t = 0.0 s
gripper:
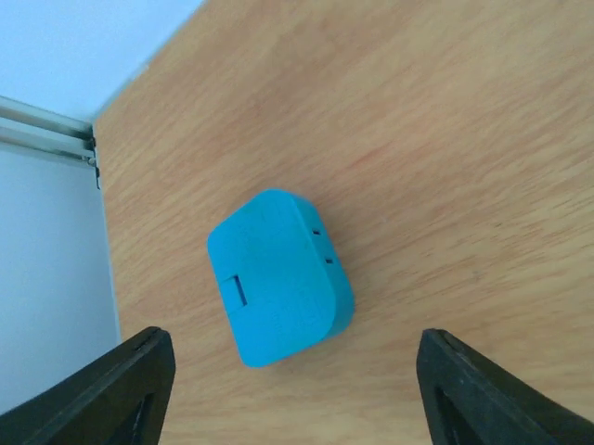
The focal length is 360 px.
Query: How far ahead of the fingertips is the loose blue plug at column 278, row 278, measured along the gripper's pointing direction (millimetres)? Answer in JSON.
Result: {"result_mm": 46}
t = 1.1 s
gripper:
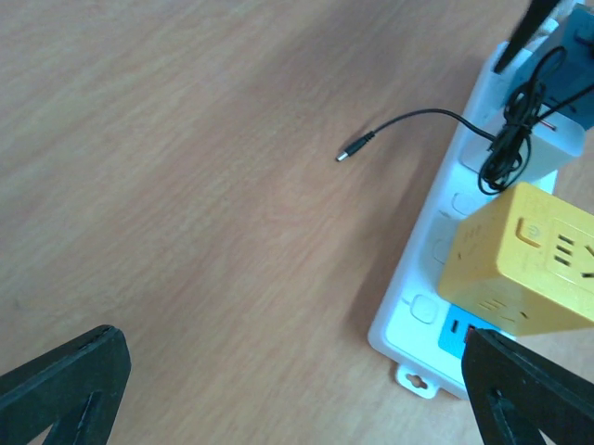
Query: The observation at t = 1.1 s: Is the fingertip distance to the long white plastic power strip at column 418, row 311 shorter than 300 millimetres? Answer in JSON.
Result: {"result": true}
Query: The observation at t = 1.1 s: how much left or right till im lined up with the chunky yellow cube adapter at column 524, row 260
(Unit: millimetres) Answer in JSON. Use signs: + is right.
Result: {"right_mm": 111}
